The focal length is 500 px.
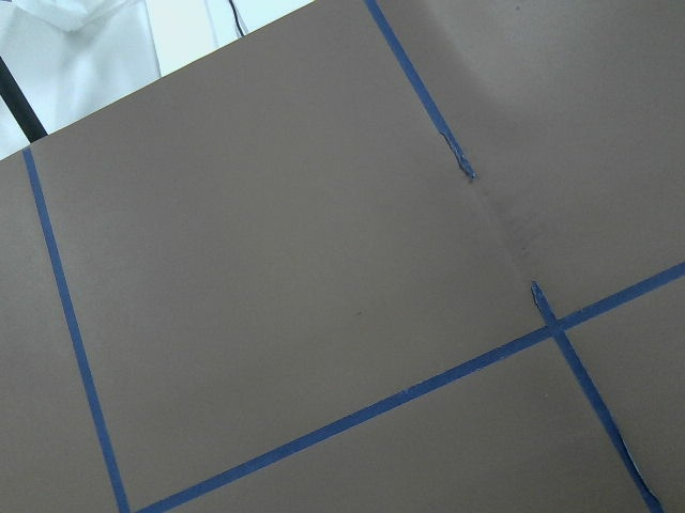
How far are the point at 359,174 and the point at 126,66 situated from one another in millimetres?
404

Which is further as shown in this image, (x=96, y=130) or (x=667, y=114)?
(x=96, y=130)

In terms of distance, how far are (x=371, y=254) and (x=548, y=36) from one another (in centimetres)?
26.9

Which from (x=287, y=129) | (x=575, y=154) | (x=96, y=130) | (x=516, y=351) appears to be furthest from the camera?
(x=96, y=130)

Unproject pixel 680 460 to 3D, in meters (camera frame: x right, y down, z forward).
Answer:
(0.256, 0.153, 0.375)

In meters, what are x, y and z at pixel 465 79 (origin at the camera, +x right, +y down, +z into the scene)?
(0.117, -0.172, 0.476)

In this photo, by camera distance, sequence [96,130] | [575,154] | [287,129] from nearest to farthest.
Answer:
[575,154], [287,129], [96,130]

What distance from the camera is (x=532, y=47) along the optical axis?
47.2cm

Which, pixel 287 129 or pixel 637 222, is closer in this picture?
pixel 637 222

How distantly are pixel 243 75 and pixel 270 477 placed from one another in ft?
1.288

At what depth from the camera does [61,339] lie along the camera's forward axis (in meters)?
0.486

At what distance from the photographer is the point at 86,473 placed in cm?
45.1

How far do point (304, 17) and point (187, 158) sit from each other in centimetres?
19.3

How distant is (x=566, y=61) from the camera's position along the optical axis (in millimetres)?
463

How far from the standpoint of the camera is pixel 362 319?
441 millimetres

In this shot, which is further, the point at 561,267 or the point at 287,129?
the point at 287,129

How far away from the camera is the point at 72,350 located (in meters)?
0.482

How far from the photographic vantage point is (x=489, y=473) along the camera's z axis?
39.6cm

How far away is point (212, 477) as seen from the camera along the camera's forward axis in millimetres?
432

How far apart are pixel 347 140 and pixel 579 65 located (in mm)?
226

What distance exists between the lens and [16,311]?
1.645 ft

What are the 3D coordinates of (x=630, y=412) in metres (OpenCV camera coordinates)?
(0.225, 0.120, 0.388)

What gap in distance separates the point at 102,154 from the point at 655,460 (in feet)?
1.903
